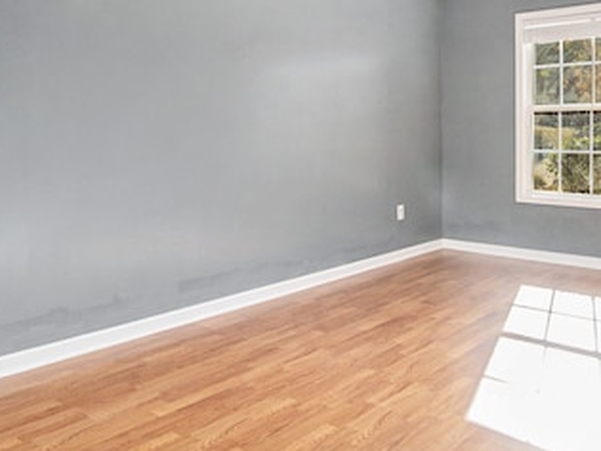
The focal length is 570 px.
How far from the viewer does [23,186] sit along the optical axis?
303cm

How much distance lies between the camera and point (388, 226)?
5060 millimetres

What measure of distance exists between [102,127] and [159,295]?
1021mm

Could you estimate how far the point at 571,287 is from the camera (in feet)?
13.1

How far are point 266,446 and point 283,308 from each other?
1.69 meters

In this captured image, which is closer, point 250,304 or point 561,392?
point 561,392

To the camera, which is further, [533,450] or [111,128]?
[111,128]

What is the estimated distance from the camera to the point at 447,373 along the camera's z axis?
2.72m

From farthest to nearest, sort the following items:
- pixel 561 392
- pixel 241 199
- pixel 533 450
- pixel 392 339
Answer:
1. pixel 241 199
2. pixel 392 339
3. pixel 561 392
4. pixel 533 450

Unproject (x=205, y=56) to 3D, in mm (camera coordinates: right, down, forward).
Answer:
(-575, -1063, 3624)

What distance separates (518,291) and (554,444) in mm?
2039

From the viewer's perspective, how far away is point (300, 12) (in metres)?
4.14

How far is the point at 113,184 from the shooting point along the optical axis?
3.34 metres

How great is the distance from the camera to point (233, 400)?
2.65m

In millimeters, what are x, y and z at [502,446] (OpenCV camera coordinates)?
(746, 801, 2080)

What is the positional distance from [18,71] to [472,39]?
152 inches

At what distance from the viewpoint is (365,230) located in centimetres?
485

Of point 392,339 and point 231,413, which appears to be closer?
point 231,413

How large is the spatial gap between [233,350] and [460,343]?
47.9 inches

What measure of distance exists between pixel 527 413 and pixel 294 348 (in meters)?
1.31

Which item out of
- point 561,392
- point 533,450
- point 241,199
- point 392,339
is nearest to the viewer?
point 533,450

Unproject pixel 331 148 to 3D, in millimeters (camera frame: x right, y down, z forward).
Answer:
(257, -617, 4491)

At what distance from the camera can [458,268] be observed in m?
4.76
